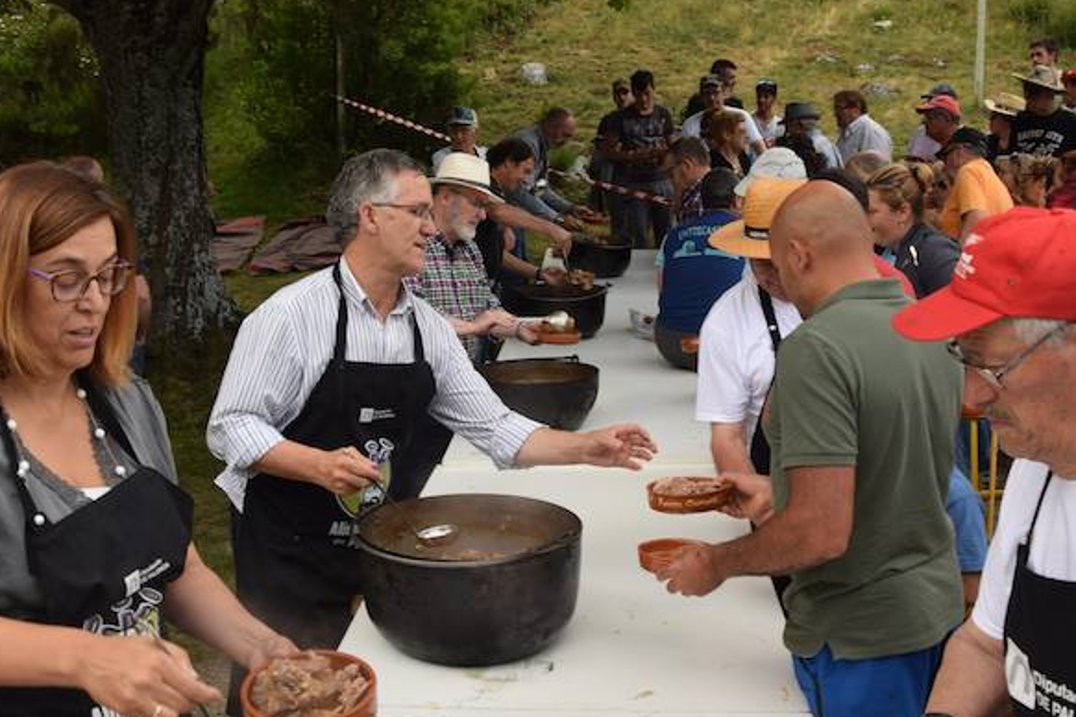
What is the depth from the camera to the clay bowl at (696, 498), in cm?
324.4
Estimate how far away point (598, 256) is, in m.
7.81
